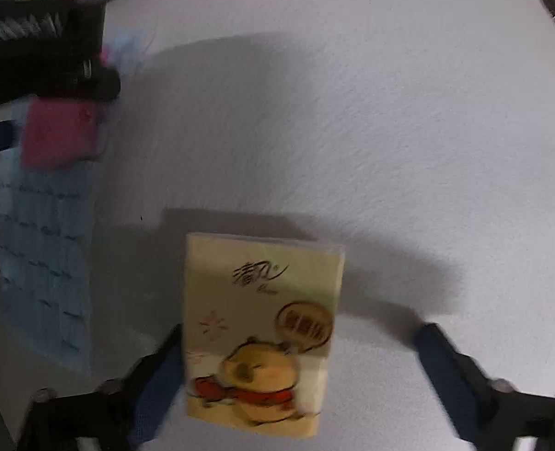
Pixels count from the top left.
Input: Does the camera see the surface at (249, 305) from a shorter distance than the surface at (98, 121)? Format: JSON
Output: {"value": true}
Input: How far away does the surface at (145, 90) sit from the point where this was shot (m)? Format: JSON
Output: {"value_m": 0.120}
Input: How far from the camera would you say the surface at (430, 359) is (m)? Format: JSON
Output: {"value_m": 0.084}
Input: How far apart, point to point, are the surface at (216, 193) and the surface at (511, 214) (m)? Format: JSON
Output: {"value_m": 0.133}
Input: Could you tell me how far apart the surface at (249, 305) and the surface at (98, 121) really are (m)? Format: JSON
Output: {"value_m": 0.121}
Input: Is the separation between the surface at (77, 255) and the camera under 0.24 m? Format: JSON
Output: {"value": true}
